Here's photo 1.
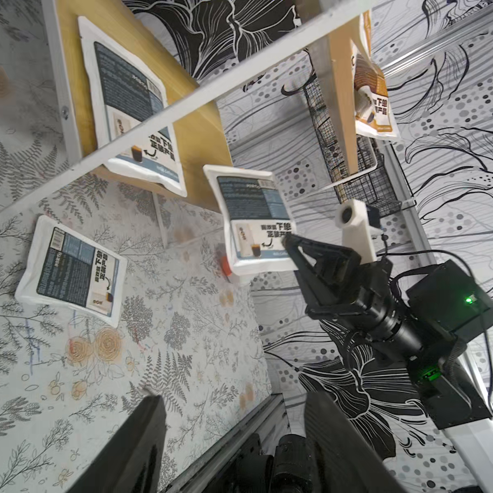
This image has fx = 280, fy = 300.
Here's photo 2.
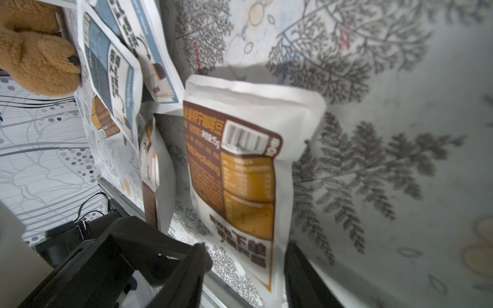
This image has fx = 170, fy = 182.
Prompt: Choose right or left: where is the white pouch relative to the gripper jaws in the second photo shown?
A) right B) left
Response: B

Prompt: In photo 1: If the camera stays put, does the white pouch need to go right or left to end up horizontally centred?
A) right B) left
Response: A

